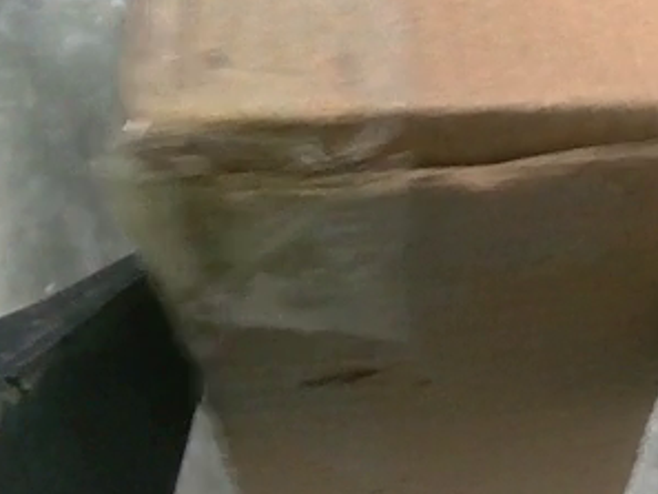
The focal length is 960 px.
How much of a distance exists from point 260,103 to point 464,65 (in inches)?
0.81

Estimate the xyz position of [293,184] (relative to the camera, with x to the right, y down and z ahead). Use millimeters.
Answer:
(-3, -6, 95)

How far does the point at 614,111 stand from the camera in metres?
0.09

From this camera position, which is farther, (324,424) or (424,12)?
(324,424)

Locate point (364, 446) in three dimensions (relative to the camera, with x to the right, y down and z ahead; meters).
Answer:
(0.005, 0.027, 0.135)

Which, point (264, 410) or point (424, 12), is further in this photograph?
point (264, 410)

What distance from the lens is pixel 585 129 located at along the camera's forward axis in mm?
93

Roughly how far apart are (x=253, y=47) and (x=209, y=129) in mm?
12

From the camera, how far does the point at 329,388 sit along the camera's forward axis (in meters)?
0.12

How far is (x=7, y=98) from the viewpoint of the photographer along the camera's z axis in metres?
0.37

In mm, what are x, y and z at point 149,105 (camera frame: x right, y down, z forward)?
(-16, -13, 93)

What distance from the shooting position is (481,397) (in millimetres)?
127

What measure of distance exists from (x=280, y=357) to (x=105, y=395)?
0.79 inches

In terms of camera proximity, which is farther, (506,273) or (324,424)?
(324,424)

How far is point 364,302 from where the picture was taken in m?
0.11

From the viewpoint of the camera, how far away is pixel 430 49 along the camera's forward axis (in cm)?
9.7

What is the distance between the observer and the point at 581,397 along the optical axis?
130 millimetres

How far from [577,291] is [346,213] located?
31mm

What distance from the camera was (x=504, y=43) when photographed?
0.319ft
